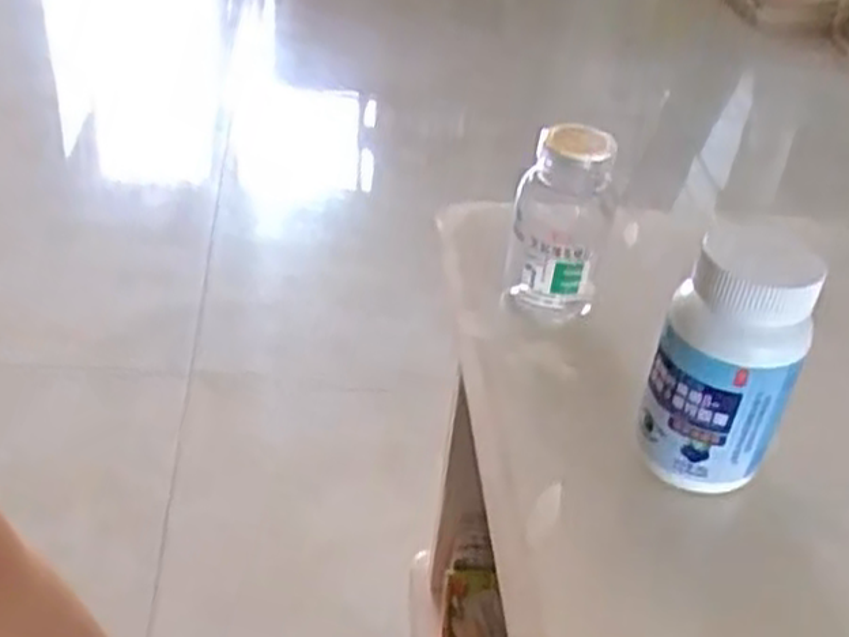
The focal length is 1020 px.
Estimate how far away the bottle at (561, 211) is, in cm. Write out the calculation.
Edge pixels: (576, 123), (546, 321)
Real size ≈ 10.2 cm
Size in the image = √((576 - 546)² + (321 - 123)²) = 200 px
Distance from the camera = focal length · real size / size in the image = 1020 · 10.2 / 200 = 52.0 cm
